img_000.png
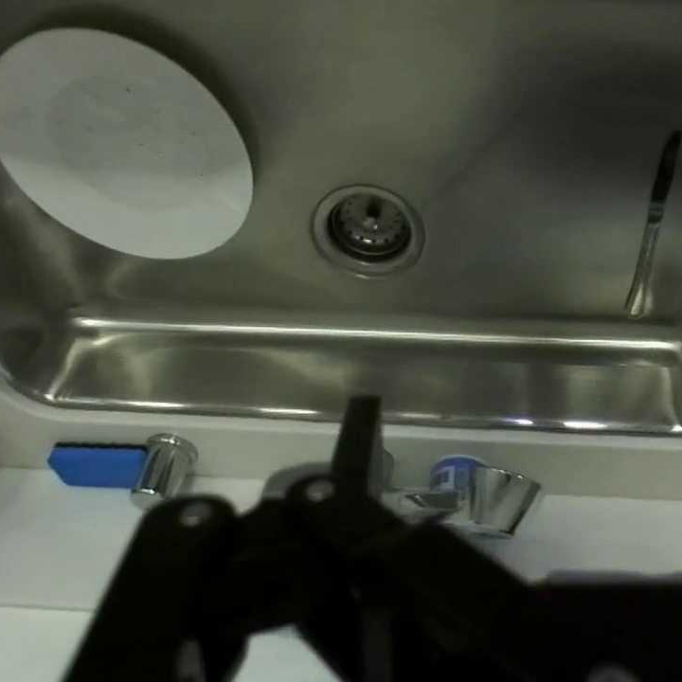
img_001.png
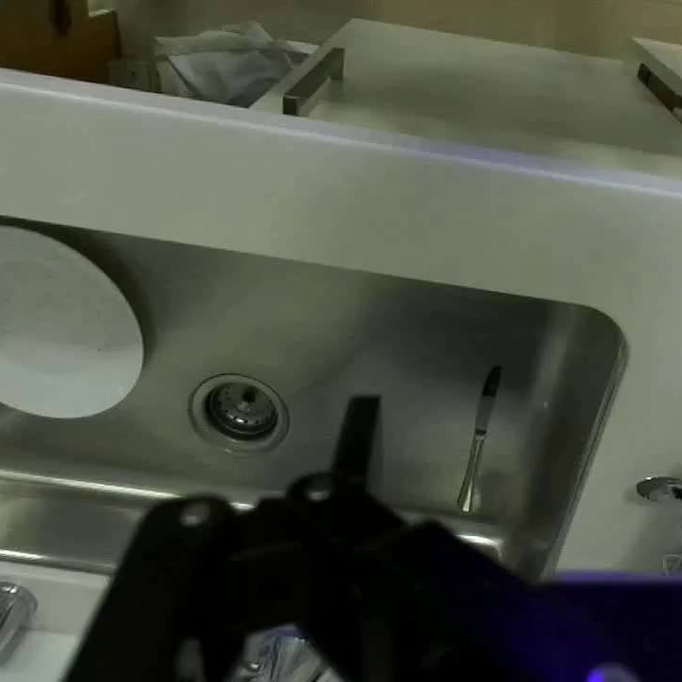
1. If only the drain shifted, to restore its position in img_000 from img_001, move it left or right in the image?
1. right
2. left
1.
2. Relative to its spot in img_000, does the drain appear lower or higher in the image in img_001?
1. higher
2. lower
2.
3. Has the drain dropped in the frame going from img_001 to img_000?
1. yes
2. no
2.
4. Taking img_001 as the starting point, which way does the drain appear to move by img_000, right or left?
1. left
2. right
2.
